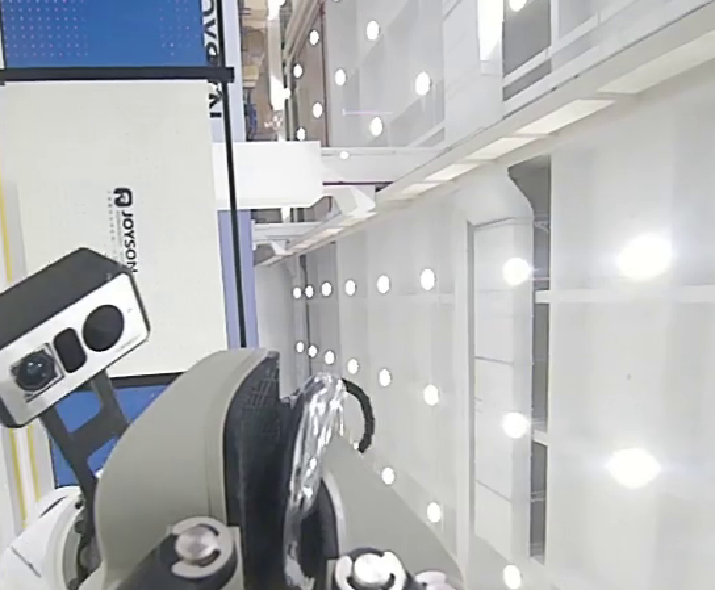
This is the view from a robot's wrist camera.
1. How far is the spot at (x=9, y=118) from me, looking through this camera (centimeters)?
Around 286.8 centimeters.
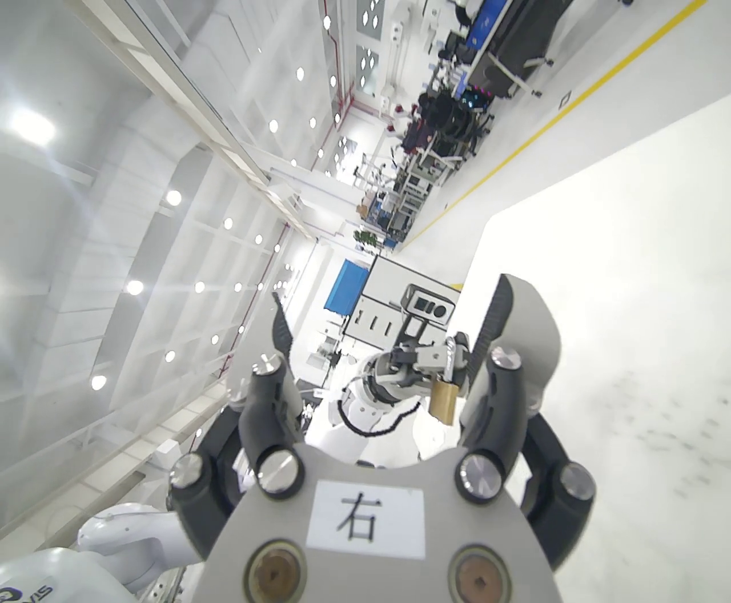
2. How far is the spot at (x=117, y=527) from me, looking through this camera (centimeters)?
Around 45.0 centimeters.
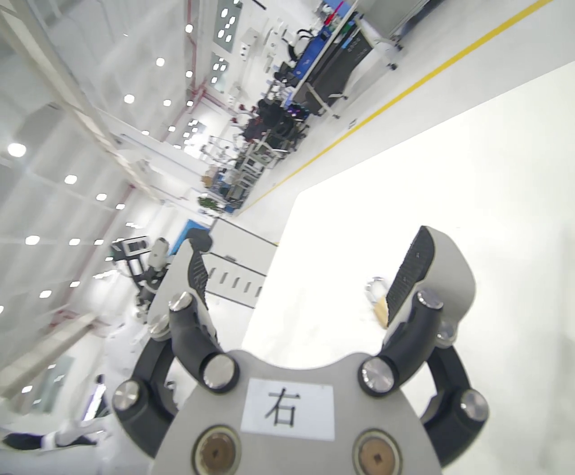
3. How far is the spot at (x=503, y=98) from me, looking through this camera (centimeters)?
Around 25.9 centimeters.
